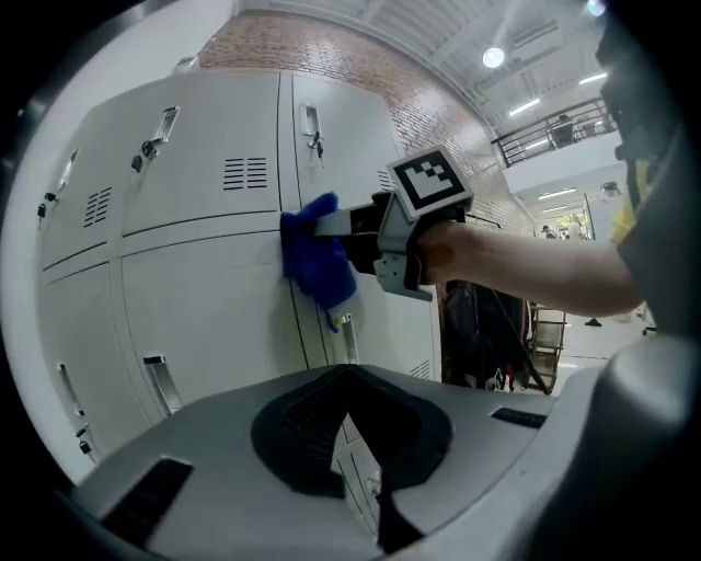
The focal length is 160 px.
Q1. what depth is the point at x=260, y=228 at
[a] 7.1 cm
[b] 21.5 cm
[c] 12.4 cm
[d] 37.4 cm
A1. [b]

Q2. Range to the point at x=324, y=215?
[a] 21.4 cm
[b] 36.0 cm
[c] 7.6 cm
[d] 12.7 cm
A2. [a]

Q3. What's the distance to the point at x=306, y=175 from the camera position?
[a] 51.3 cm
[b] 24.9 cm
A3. [b]

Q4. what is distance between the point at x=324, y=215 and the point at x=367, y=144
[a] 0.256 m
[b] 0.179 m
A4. [a]

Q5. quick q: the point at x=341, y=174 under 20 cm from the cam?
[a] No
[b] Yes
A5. [a]

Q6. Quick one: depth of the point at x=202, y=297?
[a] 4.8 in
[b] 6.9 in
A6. [b]

